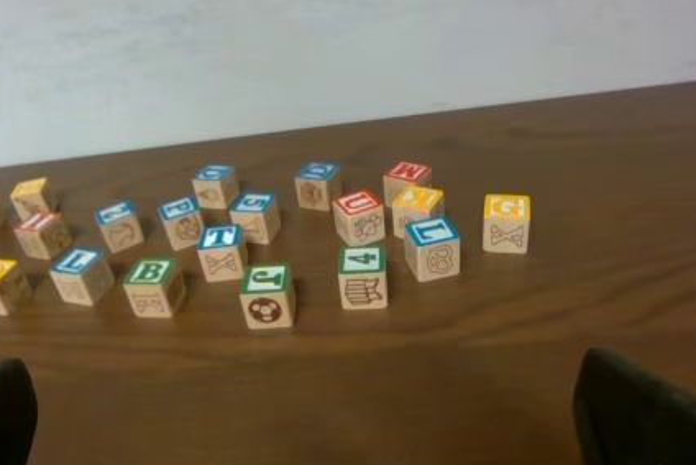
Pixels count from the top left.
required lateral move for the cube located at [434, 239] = right
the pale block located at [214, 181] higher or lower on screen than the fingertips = higher
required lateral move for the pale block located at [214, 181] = left
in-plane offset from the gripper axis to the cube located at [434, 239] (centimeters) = right: 9.0, down: 9.2
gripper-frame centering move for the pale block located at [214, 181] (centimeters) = left: 7.4, down: 10.1
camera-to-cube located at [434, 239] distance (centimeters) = 35.3
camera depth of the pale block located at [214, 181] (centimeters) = 47.2
